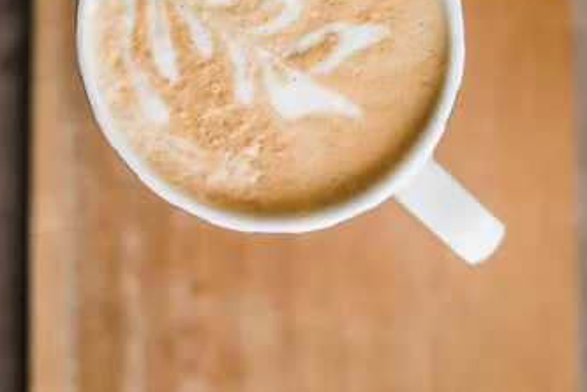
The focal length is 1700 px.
(1) Tell me the distance from the viewpoint to the cup handle at (452, 212). Measure in centimetres.
Solution: 40.5
(2) Tell me the distance from the viewpoint to the white ceramic cup. Measure in centimetres.
Solution: 39.9
(3) Tell me the distance from the viewpoint to the coffee. Measure in centimetres.
Solution: 40.5
(4) Tell me the distance from the viewpoint to the wooden cutting board. Measure in centimetres.
Solution: 44.6
(5) Can I get the width of the cup handle at (452, 212)? Measure in centimetres.
Solution: 1.3
